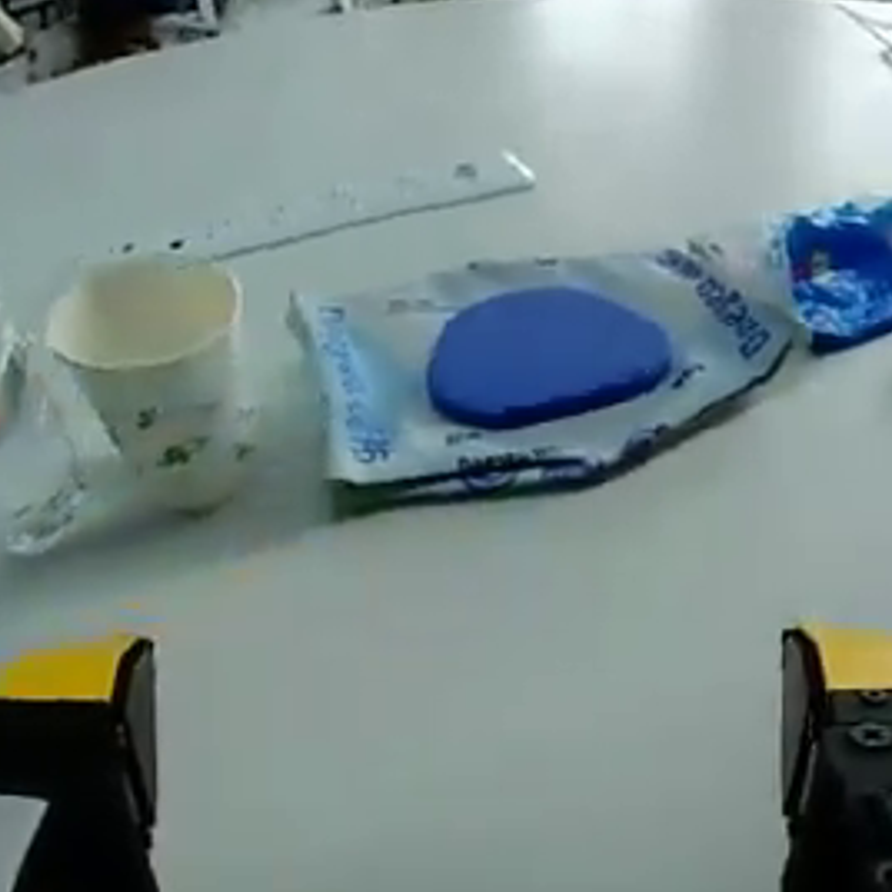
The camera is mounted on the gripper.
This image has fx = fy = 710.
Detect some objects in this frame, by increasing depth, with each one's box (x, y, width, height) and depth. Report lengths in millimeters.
- paper cup: [47, 260, 193, 253], 252 mm
- wet wipes pack: [290, 236, 509, 270], 295 mm
- white ruler: [107, 153, 429, 107], 471 mm

